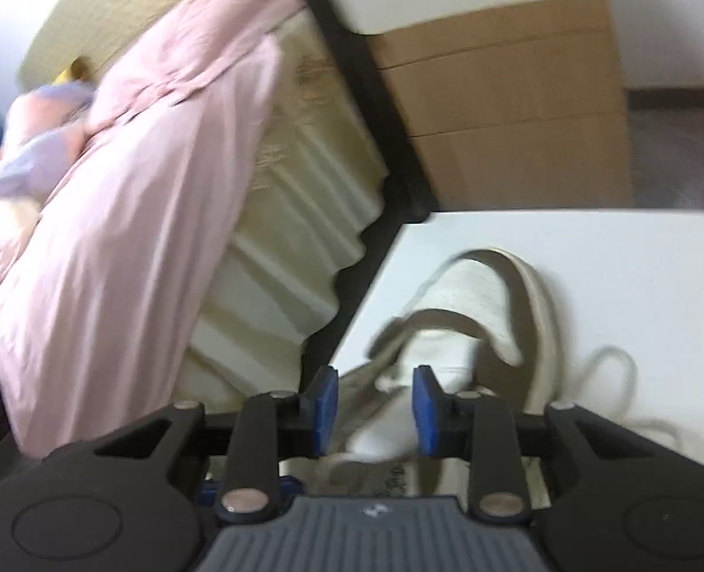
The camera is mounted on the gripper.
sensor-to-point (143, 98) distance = 0.712 m
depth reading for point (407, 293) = 0.371 m
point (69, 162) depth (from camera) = 0.846 m
